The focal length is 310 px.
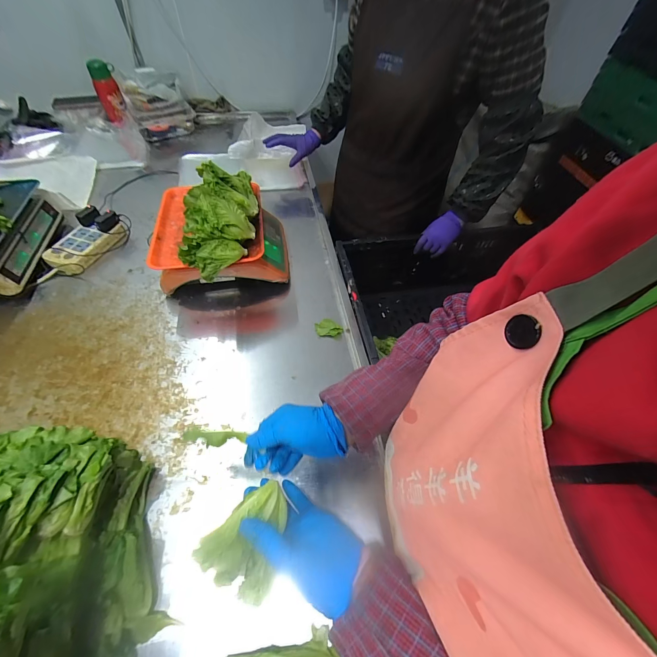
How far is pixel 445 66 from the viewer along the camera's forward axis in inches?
26.57

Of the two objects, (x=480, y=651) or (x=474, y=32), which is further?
(x=474, y=32)

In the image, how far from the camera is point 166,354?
0.633m

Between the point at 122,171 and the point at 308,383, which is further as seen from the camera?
the point at 122,171

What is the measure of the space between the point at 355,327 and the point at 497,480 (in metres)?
0.510

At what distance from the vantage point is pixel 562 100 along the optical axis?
1030mm

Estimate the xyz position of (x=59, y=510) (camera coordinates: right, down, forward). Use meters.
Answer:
(-0.315, 0.213, 0.359)

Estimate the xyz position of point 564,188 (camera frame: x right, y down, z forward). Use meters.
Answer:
(0.722, -0.429, 0.938)

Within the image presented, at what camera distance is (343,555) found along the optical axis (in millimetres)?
314

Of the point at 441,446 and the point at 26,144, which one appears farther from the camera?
the point at 26,144

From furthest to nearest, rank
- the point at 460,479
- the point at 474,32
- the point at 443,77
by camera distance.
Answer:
the point at 443,77, the point at 474,32, the point at 460,479

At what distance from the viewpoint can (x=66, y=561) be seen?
339 millimetres

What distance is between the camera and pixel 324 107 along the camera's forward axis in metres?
0.883

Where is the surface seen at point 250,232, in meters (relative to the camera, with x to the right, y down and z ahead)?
(-0.161, -0.198, 0.633)

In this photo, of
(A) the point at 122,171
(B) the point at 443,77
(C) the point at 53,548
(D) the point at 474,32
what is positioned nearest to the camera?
(C) the point at 53,548

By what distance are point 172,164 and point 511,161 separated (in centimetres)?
114.3

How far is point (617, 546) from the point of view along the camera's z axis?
14.5cm

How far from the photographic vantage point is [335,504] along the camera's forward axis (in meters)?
0.496

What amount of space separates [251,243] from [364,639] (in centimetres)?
61.7

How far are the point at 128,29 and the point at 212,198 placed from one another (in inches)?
42.49

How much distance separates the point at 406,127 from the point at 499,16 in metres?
0.243

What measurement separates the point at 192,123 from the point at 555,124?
132.7 centimetres

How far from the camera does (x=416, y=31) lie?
661 mm
